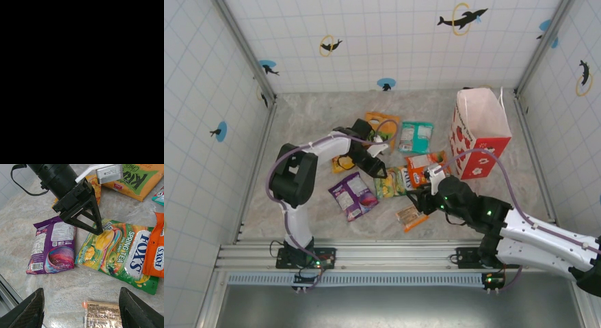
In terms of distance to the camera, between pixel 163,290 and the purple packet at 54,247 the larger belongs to the purple packet at 54,247.
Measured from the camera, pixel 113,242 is 27.1 cm away.
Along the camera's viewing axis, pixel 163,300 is 22.2 cm out.
